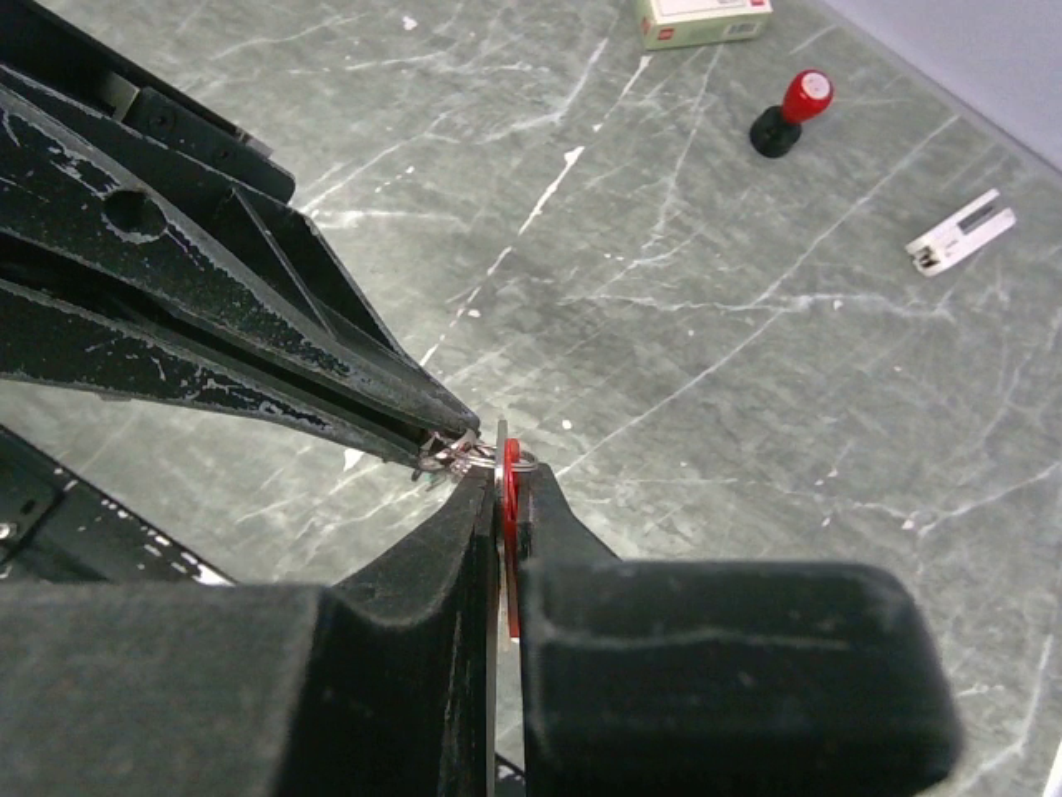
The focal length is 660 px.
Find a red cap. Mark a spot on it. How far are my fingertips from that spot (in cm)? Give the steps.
Where the fingertips would meet: pixel (529, 467), depth ≈ 14.9 cm
Red cap: pixel (808, 95), depth ≈ 51.2 cm
Forward = object depth − fingertip depth = 51.2 − 14.9 = 36.3 cm
Right of the fingertips ≈ 21.3 cm
Down from the fingertips ≈ -25.3 cm
Straight-line distance = √(forward² + right² + down²) = √(36.3² + 21.3² + (-25.3)²) = 49.1 cm
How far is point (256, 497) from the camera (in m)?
0.456
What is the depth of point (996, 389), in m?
0.578
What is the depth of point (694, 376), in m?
0.530
